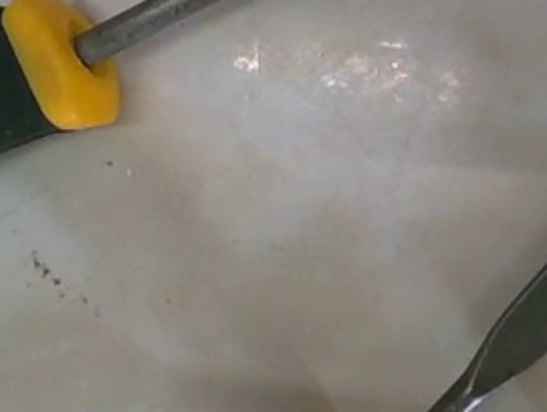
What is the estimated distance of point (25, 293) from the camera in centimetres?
11.3

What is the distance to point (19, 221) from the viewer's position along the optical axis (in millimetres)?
112

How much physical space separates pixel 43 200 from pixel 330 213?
3.9 centimetres

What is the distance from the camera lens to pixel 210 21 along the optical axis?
9.9 centimetres

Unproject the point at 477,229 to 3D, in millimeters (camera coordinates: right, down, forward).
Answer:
(24, 3, 91)

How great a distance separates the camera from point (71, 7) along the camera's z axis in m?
0.105

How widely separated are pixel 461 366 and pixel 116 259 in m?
0.046

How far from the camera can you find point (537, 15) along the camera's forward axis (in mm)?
85

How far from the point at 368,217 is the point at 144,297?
3.2cm

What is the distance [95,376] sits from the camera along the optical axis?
11.1 centimetres

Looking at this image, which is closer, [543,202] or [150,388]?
[543,202]

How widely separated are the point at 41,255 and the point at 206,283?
23 millimetres

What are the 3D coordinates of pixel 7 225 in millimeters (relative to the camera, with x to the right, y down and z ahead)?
(-34, 2, 113)

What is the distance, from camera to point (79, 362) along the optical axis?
4.41 inches

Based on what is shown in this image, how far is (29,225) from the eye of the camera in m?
0.112

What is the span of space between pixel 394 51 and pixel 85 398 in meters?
0.062

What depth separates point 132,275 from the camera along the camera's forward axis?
0.352 feet

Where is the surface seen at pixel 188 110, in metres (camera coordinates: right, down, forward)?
(-0.010, -0.012, 0.101)

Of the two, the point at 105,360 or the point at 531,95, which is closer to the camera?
the point at 531,95
